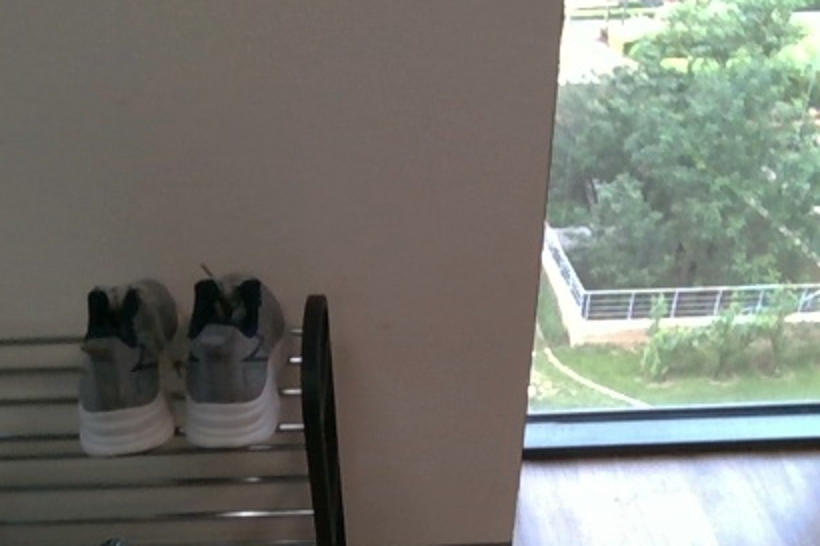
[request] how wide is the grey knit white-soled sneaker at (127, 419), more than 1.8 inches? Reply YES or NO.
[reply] YES.
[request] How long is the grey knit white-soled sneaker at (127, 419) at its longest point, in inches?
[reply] 5.7 inches.
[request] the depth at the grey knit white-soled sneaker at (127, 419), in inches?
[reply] 26.5 inches.
